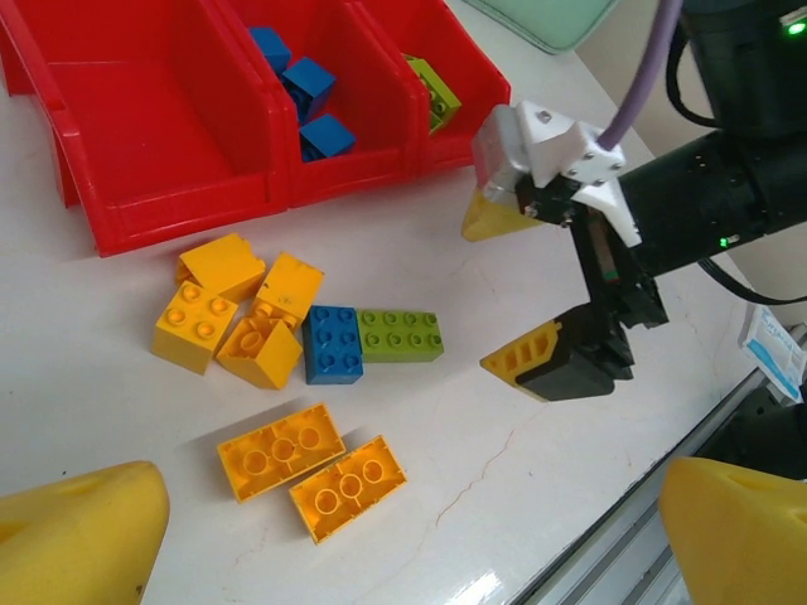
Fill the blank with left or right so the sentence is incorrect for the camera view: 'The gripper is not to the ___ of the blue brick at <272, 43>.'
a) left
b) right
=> b
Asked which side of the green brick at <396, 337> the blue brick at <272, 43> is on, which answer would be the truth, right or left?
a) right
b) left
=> b
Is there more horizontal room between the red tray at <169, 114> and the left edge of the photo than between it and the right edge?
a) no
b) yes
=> a
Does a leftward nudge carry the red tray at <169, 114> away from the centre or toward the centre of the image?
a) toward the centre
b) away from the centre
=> b
